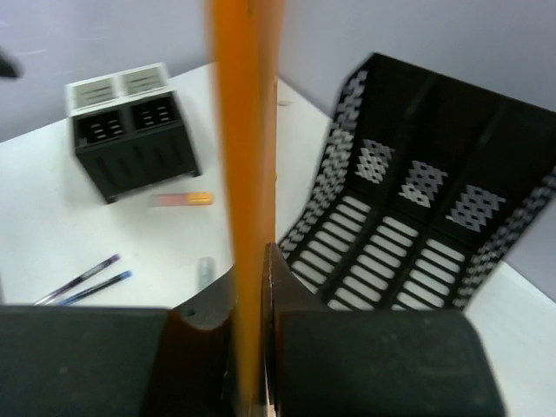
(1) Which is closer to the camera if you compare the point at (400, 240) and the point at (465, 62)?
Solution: the point at (465, 62)
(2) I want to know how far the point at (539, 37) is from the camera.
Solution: 38.4 cm
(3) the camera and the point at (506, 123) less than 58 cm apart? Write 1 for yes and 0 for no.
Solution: 1
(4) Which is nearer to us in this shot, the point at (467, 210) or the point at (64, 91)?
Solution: the point at (467, 210)
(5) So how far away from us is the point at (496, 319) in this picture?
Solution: 50.2 cm
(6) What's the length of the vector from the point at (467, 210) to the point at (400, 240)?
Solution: 11.6 cm
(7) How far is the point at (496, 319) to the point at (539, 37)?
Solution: 37.8 cm
